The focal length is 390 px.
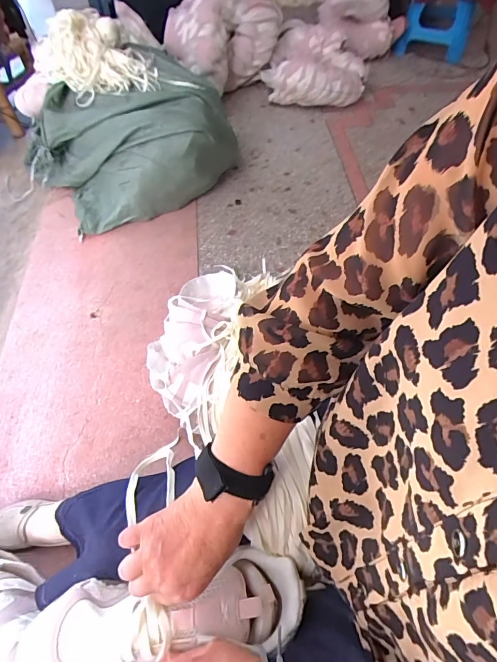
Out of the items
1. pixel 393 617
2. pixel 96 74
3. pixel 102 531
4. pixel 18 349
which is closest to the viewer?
pixel 393 617

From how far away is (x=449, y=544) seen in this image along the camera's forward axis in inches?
7.41

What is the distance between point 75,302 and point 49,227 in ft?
1.129

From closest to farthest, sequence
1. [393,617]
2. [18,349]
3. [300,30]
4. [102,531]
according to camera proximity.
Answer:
[393,617]
[102,531]
[18,349]
[300,30]

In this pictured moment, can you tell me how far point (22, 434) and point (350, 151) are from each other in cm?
146.2

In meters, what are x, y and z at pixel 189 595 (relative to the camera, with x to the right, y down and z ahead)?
(-0.047, 0.212, 0.316)

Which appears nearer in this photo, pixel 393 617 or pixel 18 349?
pixel 393 617

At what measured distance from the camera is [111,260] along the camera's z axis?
119.0 cm

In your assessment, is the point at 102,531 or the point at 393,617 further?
the point at 102,531

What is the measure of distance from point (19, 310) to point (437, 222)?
44.62 inches

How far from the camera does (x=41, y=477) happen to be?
83.5cm

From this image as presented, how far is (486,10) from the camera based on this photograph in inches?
79.95

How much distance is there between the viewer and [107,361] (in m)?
0.991

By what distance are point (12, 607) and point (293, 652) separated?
470 mm

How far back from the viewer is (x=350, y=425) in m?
0.279

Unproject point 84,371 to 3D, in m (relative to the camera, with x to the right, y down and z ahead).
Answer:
(-0.404, 0.100, 0.970)

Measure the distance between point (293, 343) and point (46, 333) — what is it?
956 mm

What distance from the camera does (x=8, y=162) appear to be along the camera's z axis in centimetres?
146.8

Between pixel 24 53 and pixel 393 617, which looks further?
pixel 24 53

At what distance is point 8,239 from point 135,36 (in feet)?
3.041

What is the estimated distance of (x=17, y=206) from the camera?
53.04 inches

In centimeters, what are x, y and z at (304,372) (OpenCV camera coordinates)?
(4.0, 2.9, 28.0)

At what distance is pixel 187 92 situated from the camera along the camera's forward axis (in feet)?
3.862
